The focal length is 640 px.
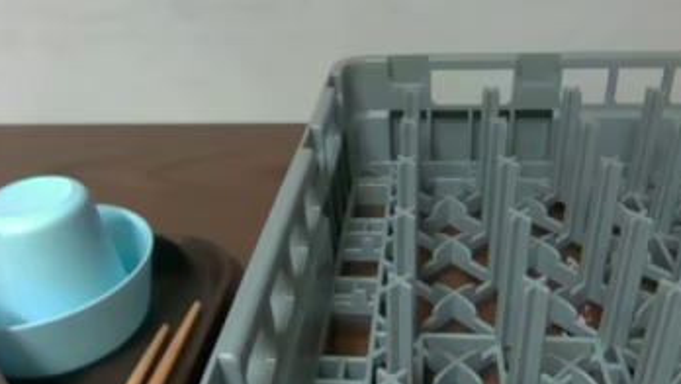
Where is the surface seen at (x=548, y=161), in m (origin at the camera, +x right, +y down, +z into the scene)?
(0.153, -0.022, 0.463)

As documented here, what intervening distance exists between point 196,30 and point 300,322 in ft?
1.236

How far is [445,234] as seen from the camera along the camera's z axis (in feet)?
1.396

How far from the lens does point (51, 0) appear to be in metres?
0.585

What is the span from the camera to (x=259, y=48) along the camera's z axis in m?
0.581

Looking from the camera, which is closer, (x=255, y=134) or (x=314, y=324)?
(x=314, y=324)

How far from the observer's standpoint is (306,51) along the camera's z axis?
1.888ft

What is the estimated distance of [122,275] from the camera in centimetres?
36.6

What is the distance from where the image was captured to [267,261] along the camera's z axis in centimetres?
25.1

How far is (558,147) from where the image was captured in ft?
1.484

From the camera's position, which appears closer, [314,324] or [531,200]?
[314,324]

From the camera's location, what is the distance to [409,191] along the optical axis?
13.58 inches

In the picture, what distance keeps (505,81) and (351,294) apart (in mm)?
211

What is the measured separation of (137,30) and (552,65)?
14.46 inches

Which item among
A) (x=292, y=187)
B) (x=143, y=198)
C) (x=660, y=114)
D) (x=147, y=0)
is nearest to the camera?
(x=292, y=187)

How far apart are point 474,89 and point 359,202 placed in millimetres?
123

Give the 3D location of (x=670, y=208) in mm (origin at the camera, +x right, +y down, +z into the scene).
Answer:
(214, 11, 403)
